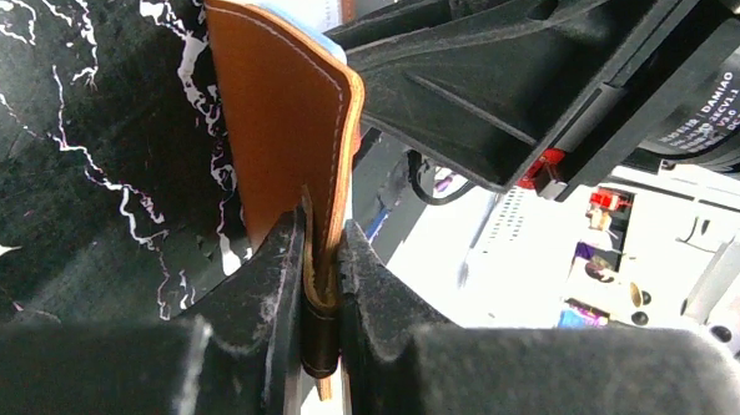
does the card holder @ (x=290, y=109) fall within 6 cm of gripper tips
Yes.
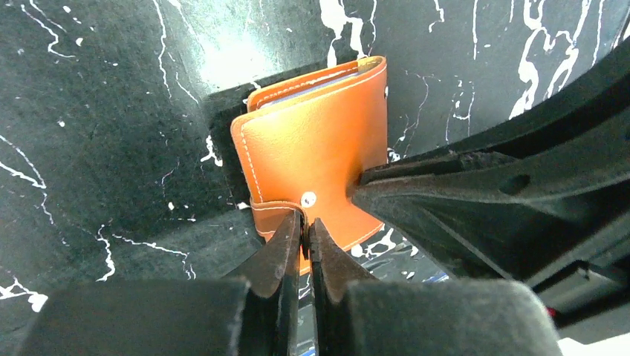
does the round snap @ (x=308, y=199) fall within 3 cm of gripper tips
Yes.
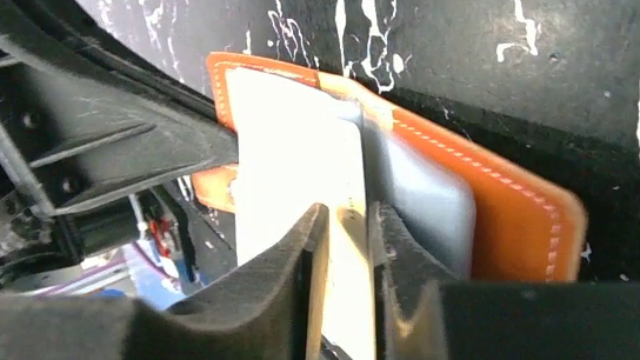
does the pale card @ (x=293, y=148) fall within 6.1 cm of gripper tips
Yes.
